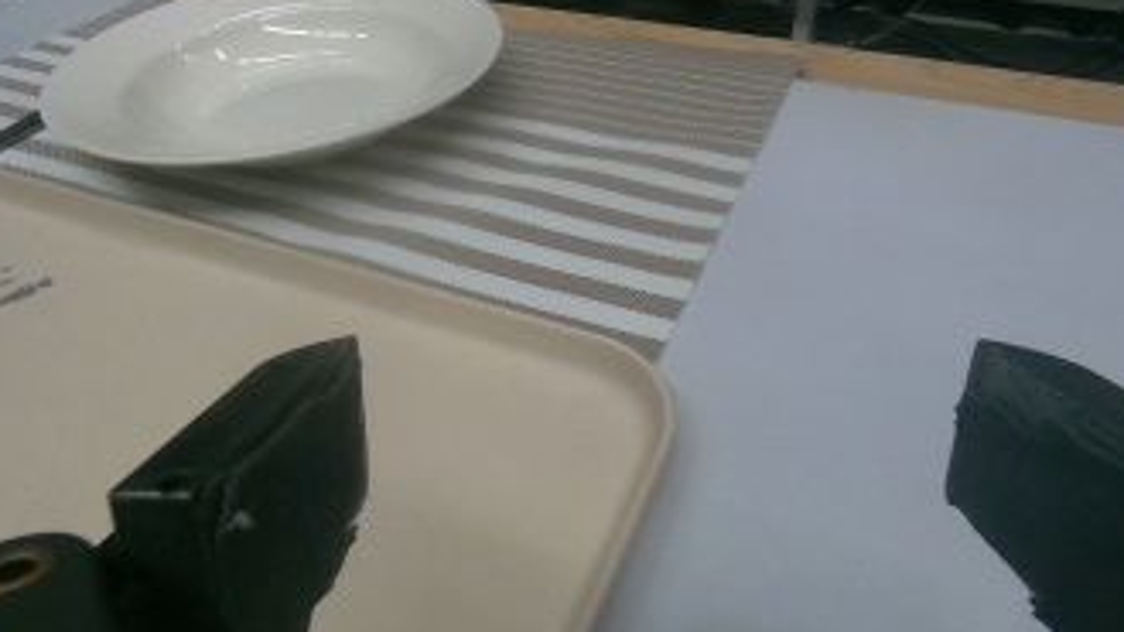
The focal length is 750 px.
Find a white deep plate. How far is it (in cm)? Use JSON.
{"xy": [271, 63], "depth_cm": 41.0}
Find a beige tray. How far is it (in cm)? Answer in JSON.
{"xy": [66, 356], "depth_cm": 25.6}
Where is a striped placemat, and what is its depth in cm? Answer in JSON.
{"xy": [596, 152], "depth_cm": 34.6}
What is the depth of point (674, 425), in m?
0.229
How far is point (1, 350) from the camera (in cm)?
26.0
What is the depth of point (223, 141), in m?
0.352
